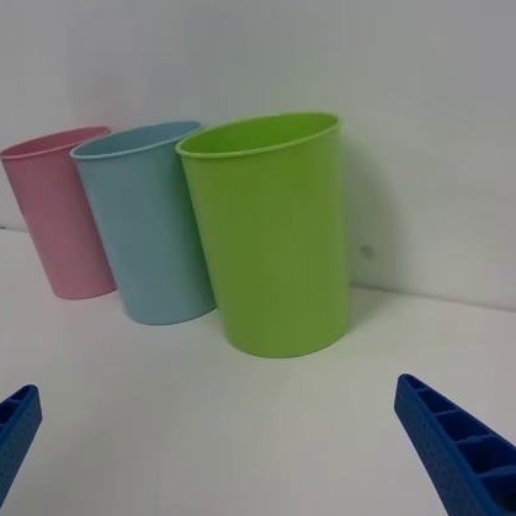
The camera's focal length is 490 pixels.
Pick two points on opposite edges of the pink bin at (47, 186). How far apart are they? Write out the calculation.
True span ≈ 25.8 cm
Opposite edges: (54, 133), (59, 295)
Span in pixels = √((59 - 54)² + (295 - 133)²) = 162 px
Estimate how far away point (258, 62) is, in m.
0.558
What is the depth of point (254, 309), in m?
0.494
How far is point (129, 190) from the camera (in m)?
0.530
